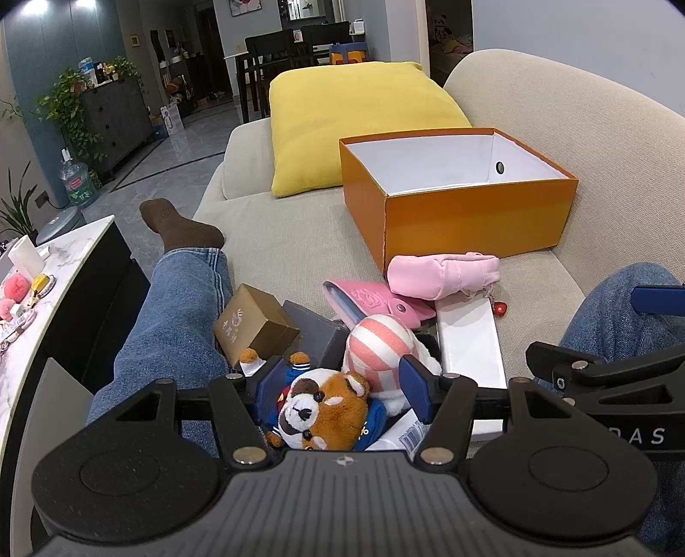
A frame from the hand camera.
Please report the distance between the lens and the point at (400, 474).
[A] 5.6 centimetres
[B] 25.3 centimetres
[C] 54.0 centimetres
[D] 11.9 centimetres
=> [A]
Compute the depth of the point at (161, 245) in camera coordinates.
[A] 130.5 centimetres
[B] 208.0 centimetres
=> [A]
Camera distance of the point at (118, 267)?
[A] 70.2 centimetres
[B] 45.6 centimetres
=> [A]
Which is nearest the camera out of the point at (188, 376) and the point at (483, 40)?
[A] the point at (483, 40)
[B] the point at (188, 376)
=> [B]
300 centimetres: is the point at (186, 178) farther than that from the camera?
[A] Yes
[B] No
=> [B]
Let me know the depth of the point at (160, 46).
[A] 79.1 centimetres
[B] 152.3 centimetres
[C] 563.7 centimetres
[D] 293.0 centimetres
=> [D]
